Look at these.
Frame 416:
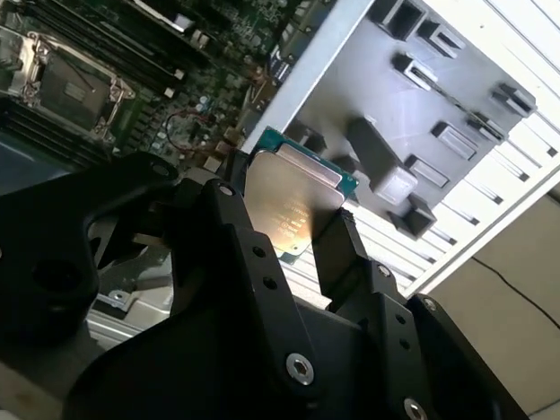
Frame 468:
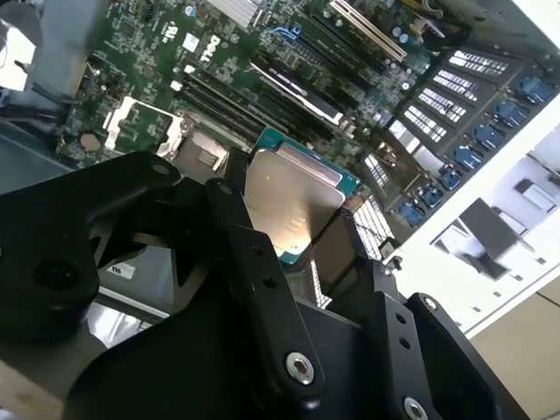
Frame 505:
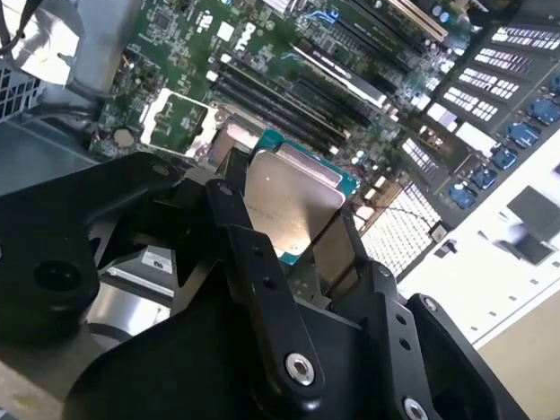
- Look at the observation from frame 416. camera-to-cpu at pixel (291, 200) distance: 14.5 cm
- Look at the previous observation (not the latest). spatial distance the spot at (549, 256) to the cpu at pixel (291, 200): 54.6 cm
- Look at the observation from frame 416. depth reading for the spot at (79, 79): 34.3 cm
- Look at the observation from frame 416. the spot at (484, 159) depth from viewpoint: 43.2 cm
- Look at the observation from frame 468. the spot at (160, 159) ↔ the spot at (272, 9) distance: 27.0 cm
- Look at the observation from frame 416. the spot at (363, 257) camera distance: 12.7 cm
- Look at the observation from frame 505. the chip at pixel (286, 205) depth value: 14.7 cm
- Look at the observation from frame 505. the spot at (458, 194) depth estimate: 28.7 cm
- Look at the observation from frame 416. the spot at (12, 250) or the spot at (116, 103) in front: The spot at (12, 250)
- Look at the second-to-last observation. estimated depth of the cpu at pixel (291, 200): 14.4 cm
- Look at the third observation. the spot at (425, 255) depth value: 28.8 cm
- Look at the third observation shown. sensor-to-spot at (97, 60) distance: 35.1 cm
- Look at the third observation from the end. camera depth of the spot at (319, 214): 15.0 cm
